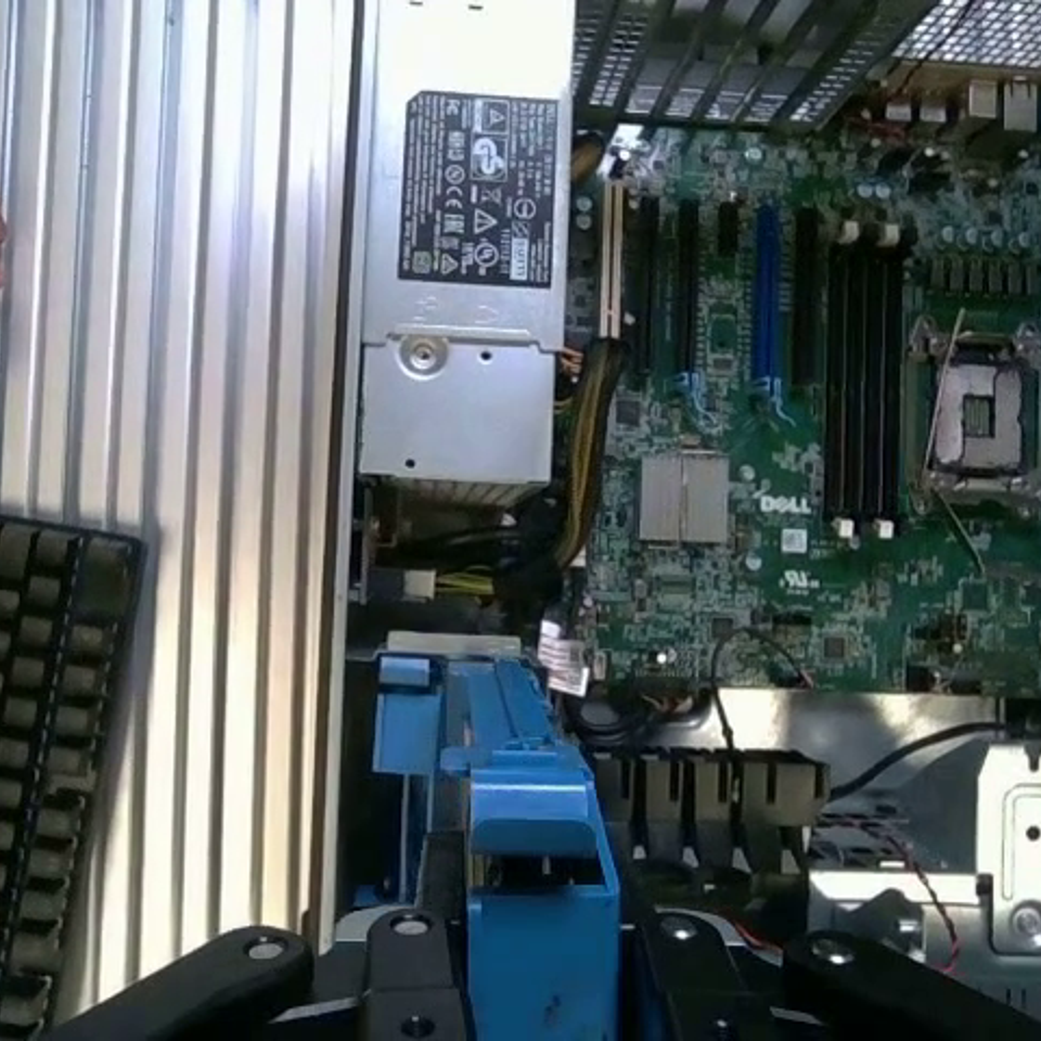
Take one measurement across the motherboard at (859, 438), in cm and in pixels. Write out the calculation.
Physical size ≈ 28.7 cm
Edge pixels: (859, 129), (859, 690)
Size in the image = 690 − 129 = 561 px
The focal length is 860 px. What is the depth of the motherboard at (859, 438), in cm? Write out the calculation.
Depth = focal length × physical size ÷ size in the image = 860 × 28.7 ÷ 561 = 44.0 cm
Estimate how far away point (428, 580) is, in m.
0.34
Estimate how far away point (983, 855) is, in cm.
34.3
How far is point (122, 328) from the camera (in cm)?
43.9
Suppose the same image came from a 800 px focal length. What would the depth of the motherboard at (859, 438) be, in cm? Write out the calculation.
Depth = focal length × physical size ÷ size in the image = 800 × 28.7 ÷ 561 = 40.9 cm
